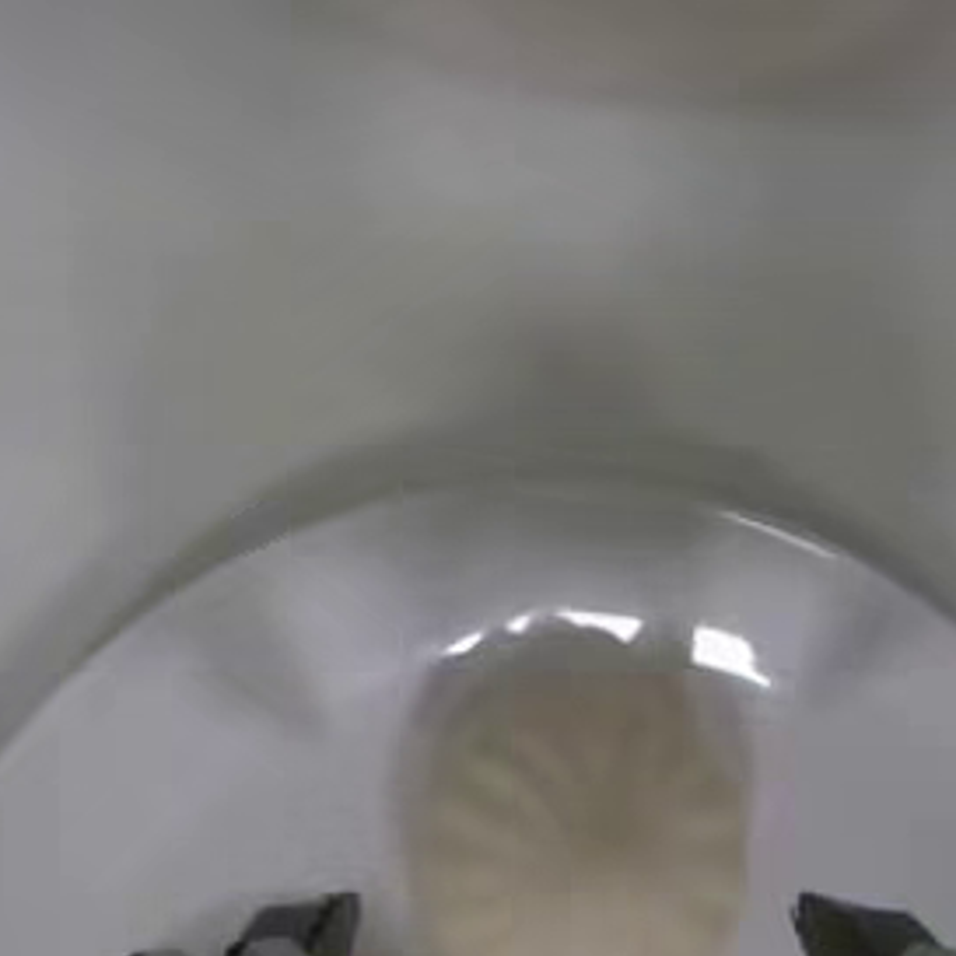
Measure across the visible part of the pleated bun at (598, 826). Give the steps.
Actual size: about 8.3 cm
Endpoints: (407, 826), (747, 826)
Size in pixels = 747 - 407 = 340 px
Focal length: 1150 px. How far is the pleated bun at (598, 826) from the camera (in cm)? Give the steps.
Depth = focal length * actual size / size in pixels = 1150 * 8.3 / 340 = 28.1 cm
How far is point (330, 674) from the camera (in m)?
0.27
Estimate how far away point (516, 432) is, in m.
0.28
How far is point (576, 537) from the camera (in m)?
0.27
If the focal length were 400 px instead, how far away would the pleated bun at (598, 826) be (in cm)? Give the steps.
Depth = focal length * actual size / size in pixels = 400 * 8.3 / 340 = 9.8 cm
